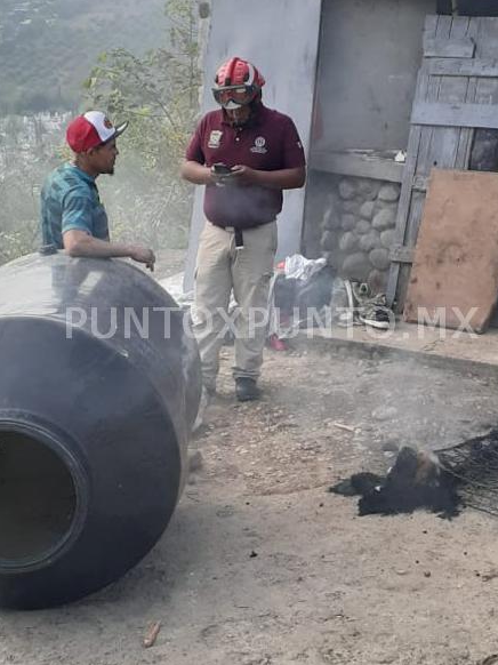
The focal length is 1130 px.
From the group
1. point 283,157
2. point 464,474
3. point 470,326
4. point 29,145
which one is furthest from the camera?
point 29,145

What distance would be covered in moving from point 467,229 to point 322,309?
50.6 inches

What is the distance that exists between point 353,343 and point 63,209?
3.38 meters

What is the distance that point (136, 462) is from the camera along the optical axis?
15.0 feet

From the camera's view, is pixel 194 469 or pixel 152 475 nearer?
pixel 152 475

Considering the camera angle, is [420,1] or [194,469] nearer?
[194,469]

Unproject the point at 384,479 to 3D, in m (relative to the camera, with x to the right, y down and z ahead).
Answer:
(0.72, 0.78, 6.04)

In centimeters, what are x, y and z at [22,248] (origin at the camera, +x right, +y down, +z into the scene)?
(-341, -126, 1712)

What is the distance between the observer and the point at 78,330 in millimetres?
4643

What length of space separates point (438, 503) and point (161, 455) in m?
1.72

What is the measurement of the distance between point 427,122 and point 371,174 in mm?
626

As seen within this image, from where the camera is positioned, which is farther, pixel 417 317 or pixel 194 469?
pixel 417 317

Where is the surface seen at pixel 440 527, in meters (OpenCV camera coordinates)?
(0.92, 0.94, 5.46)

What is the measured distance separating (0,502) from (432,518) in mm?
2114

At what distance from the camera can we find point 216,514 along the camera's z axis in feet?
19.0

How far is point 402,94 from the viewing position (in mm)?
9397

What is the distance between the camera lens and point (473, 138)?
8.88 meters

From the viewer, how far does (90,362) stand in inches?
179

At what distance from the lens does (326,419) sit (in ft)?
23.3

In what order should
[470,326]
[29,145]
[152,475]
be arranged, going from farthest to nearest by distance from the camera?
[29,145] → [470,326] → [152,475]

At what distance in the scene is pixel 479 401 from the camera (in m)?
7.34

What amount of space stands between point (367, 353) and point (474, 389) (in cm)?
99

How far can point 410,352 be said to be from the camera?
817 cm
